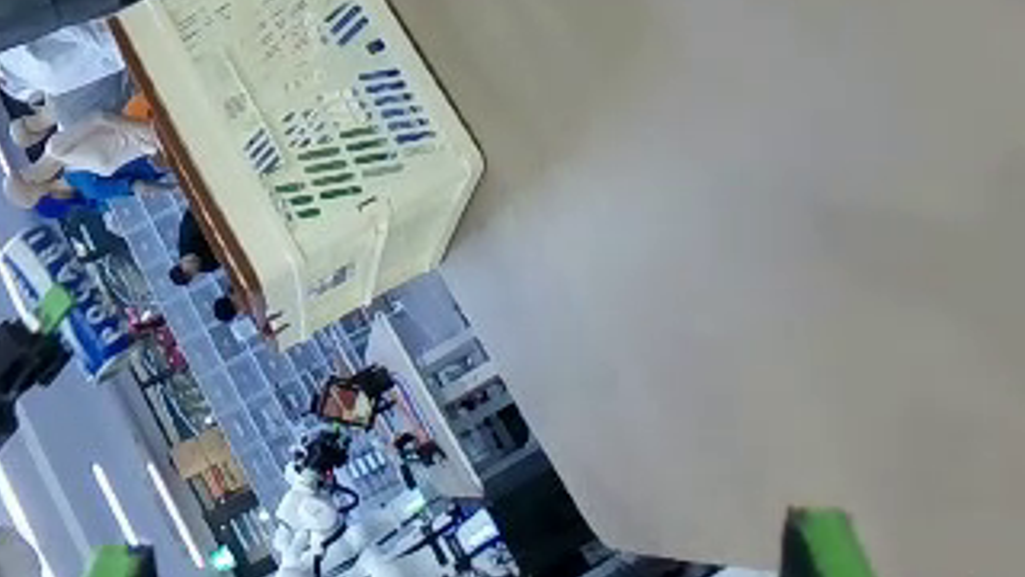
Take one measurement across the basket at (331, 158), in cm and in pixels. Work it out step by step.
Physical size: about 20.4 cm
Edges: (190, 187), (417, 60)
Size in pixels = sqrt((417 - 190)^2 + (187 - 60)^2) = 260 px
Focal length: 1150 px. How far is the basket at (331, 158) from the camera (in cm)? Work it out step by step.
Distance = focal length * physical size / size in pixels = 1150 * 20.4 / 260 = 90.2 cm
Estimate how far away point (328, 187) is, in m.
0.876
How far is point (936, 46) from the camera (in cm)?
34.4
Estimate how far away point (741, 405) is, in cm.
64.7
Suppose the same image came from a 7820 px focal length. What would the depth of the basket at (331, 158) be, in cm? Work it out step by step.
Distance = focal length * physical size / size in pixels = 7820 * 20.4 / 260 = 613.6 cm
